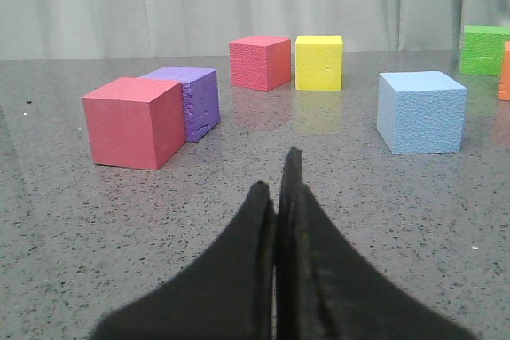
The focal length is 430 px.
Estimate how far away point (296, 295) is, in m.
0.074
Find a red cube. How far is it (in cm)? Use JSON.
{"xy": [135, 114], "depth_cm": 35.0}
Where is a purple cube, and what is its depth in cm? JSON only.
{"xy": [200, 90], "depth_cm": 41.7}
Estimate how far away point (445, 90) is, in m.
0.366
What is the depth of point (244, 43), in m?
0.566
